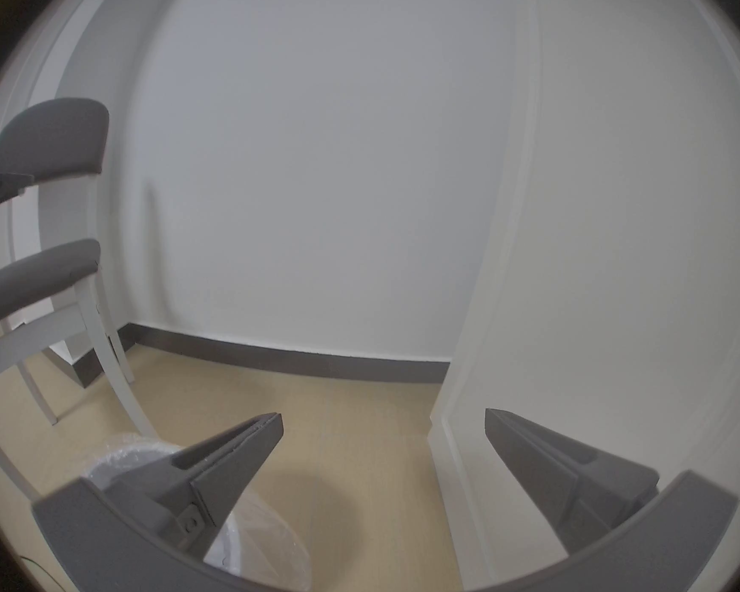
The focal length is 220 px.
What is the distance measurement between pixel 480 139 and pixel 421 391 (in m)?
0.726

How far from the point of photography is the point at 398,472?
402 millimetres

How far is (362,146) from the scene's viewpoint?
440 mm

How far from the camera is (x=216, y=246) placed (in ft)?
1.673

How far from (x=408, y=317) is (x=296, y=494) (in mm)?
496

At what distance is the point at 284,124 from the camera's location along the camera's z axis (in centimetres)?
41.3

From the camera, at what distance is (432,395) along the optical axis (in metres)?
0.634

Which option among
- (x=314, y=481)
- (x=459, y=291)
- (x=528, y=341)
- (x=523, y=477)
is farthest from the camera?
(x=459, y=291)

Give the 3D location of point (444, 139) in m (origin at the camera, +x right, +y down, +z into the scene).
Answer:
(0.168, -0.363, 0.432)

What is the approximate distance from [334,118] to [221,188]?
0.317 metres

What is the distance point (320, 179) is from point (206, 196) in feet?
1.001

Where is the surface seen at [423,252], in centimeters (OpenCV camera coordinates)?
(13.0, -10.7, 53.1)

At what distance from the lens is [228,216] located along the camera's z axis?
485 millimetres

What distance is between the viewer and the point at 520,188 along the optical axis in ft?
0.761

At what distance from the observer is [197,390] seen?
1.676ft

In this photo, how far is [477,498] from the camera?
0.722 feet

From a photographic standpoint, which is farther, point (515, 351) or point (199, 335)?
point (199, 335)

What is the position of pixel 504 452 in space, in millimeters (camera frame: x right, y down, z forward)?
(54, 63, 67)

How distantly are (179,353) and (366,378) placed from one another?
0.668 meters

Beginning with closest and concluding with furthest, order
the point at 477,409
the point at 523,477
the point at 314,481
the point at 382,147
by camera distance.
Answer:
the point at 523,477
the point at 477,409
the point at 314,481
the point at 382,147

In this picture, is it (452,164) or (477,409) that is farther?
(452,164)

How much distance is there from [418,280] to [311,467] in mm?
511

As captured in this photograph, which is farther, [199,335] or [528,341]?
[199,335]
